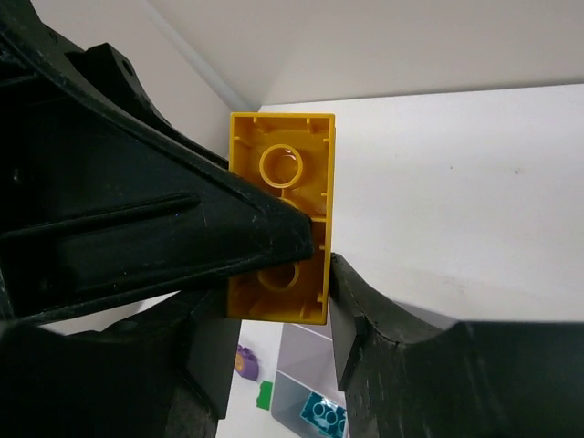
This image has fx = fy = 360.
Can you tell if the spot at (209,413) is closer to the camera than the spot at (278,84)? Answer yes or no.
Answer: Yes.
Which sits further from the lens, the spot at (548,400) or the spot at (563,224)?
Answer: spot at (563,224)
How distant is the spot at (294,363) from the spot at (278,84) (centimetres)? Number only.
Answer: 58.3
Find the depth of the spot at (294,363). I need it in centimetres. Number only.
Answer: 40.0
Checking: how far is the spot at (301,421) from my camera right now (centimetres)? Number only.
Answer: 38.8
